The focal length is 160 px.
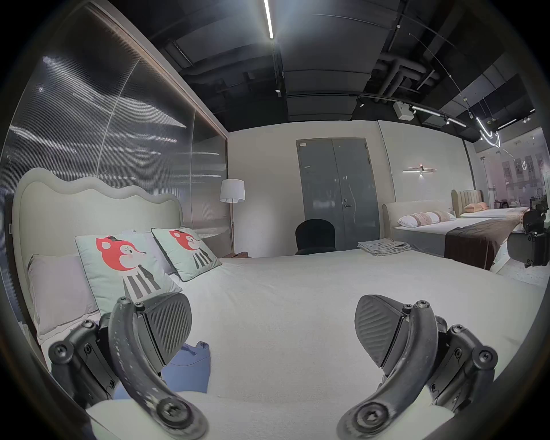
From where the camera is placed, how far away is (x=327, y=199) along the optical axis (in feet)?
9.209

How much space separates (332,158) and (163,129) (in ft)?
8.936

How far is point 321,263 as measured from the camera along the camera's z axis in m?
0.981

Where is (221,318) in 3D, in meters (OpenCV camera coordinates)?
(-0.171, 0.313, 0.433)

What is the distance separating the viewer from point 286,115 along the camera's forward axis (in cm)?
281.7

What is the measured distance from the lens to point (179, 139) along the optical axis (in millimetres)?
1550

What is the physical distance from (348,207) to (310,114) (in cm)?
191.5

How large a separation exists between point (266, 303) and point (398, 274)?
59.1cm

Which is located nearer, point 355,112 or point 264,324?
point 264,324

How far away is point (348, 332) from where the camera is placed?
12.36 inches

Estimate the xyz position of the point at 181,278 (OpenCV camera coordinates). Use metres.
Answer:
(-0.527, 0.329, 0.777)

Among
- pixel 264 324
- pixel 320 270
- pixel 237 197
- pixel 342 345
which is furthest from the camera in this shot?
pixel 237 197

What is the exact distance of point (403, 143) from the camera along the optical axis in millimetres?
2580

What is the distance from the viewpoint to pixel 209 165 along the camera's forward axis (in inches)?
91.08

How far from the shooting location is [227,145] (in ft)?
9.848

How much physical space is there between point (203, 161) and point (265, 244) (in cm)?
172.4

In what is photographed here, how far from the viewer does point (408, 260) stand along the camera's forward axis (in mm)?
703

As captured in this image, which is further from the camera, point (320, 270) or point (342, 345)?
point (320, 270)

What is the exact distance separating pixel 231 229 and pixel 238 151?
1.529 m

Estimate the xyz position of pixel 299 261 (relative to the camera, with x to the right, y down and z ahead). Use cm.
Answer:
(16.5, 28.9, 109.3)

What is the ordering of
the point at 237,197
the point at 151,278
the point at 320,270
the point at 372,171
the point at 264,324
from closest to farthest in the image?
the point at 264,324 → the point at 151,278 → the point at 320,270 → the point at 237,197 → the point at 372,171

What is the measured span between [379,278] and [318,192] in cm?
236.8

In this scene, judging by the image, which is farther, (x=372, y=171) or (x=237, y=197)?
(x=372, y=171)
